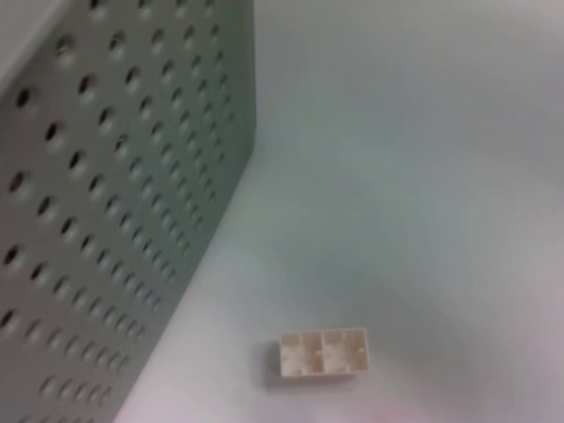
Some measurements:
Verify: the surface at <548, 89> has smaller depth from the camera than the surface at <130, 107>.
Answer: No
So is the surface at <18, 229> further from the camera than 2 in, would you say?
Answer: Yes
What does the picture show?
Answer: A small beige rectangular piece with open compartments lies on a pale surface beside a grey panel full of round holes.
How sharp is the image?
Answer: Slightly blurry and soft
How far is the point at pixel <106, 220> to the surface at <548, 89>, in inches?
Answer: 8.3
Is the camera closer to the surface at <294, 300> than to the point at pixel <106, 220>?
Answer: No
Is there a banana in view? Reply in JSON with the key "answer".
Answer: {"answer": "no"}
